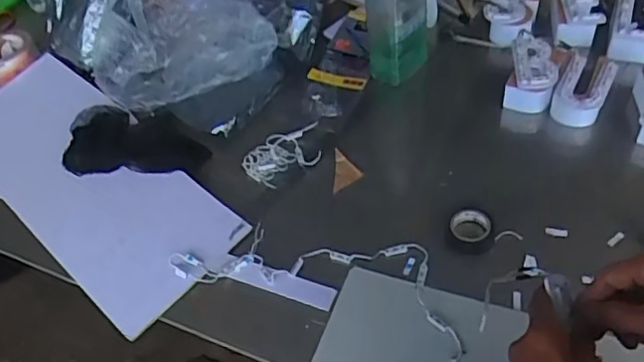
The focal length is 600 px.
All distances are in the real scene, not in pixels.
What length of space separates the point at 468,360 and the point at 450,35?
61.3 cm

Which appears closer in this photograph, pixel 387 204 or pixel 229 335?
pixel 229 335

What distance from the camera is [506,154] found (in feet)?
2.94

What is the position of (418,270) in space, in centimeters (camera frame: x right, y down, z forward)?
(11.7, 10.7, 72.0)

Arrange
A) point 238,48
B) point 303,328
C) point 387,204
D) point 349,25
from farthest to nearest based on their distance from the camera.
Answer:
point 349,25, point 238,48, point 387,204, point 303,328

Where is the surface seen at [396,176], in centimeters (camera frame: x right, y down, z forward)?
(10.6, -0.6, 85.3)

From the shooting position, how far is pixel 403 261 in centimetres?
73.1

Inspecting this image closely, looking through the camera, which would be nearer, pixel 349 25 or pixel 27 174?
pixel 27 174

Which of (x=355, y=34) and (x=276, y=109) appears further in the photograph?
(x=355, y=34)

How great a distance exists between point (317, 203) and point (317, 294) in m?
0.15

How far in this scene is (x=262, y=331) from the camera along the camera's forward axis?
27.24 inches

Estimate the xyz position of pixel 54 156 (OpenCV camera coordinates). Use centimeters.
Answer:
(-40.0, -3.6, 89.1)

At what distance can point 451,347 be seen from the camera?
0.65 metres

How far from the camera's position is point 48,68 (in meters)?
1.05

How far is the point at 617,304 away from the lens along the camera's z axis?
481 millimetres

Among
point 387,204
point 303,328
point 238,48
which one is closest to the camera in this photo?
point 303,328

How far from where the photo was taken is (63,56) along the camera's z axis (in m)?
1.03

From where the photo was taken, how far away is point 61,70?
1.03m

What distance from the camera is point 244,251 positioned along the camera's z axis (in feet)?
2.48

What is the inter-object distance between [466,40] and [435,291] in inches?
19.75

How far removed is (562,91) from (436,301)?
14.97 inches

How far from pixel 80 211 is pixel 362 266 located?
15.27 inches

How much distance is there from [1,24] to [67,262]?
638 millimetres
